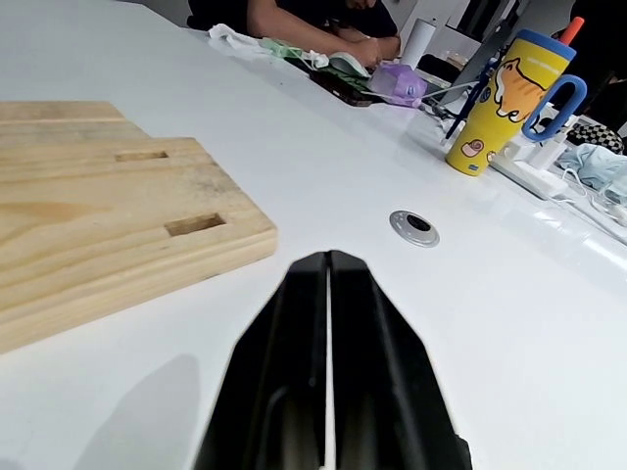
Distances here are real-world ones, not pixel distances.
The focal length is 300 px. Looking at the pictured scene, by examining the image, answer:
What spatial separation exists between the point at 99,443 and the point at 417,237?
0.920ft

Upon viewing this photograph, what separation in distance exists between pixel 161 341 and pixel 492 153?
1.767ft

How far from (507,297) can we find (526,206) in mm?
290

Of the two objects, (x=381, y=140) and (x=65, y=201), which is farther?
(x=381, y=140)

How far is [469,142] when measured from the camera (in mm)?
492

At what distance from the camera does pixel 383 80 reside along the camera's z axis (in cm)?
70.1

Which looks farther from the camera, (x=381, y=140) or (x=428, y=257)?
(x=381, y=140)

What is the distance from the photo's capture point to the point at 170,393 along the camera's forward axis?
139 millimetres

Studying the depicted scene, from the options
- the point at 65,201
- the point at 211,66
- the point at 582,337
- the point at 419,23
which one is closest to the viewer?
the point at 65,201

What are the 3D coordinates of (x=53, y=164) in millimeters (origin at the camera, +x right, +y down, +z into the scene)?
(-168, -52, 187)

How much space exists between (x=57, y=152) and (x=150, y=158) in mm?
55

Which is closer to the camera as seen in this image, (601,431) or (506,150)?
(601,431)

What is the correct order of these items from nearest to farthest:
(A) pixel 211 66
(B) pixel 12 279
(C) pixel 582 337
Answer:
1. (B) pixel 12 279
2. (C) pixel 582 337
3. (A) pixel 211 66

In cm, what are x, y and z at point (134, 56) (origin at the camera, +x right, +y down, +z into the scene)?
(-26.2, -27.2, 42.1)

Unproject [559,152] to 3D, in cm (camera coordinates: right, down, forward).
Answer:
(46.0, -18.2, 56.7)

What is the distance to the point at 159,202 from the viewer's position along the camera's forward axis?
0.628ft

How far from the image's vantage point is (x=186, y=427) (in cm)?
13.2

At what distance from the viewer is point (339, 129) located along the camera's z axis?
1.549 feet

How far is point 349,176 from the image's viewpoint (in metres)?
0.363

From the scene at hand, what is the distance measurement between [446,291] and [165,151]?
0.851 feet

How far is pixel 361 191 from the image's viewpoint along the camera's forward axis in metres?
0.345

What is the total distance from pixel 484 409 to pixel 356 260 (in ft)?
0.541

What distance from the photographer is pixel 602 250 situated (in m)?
0.456
